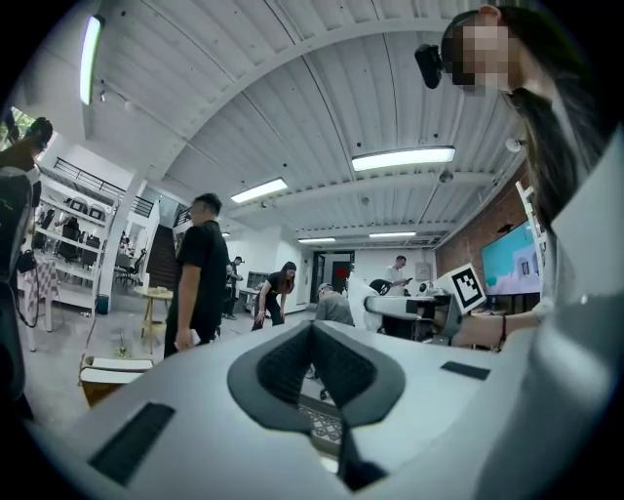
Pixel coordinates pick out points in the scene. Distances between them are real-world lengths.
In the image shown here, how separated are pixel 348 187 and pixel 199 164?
2.709 meters

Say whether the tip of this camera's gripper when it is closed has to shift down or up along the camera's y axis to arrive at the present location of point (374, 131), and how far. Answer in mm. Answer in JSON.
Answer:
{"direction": "up", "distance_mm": 1482}

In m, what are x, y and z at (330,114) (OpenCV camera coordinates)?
(0.223, -1.514, 1.323)

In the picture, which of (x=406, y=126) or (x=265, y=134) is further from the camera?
(x=265, y=134)

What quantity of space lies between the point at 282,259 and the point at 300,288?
1323 mm

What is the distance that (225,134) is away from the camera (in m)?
1.552

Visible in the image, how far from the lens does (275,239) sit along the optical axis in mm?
4340

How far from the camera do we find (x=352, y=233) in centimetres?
417.8

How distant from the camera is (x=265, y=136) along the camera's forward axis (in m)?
1.640

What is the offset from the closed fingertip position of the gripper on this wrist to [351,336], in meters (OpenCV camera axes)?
(0.016, -0.002, -0.034)

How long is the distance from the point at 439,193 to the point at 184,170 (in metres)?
5.014

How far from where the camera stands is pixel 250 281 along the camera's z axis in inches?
163.63

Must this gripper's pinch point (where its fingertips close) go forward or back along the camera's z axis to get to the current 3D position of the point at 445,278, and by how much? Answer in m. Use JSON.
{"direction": "forward", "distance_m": 0.060}

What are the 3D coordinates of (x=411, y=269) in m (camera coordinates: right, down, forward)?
(3.303, 0.687, 4.207)

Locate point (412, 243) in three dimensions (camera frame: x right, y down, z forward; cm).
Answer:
(337.3, -14.2, 426.9)

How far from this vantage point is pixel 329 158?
198.3 centimetres

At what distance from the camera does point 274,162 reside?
2.109 meters

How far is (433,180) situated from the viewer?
1.771m

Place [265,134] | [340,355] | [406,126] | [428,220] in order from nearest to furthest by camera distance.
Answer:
1. [340,355]
2. [406,126]
3. [265,134]
4. [428,220]

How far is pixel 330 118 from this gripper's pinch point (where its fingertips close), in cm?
201.1

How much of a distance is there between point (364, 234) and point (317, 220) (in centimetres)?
153.3

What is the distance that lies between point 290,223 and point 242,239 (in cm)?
187.7

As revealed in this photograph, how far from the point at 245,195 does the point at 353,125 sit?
6.417ft

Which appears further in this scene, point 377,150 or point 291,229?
point 291,229

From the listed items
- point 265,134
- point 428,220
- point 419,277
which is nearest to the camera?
point 265,134

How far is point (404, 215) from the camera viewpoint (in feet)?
10.664
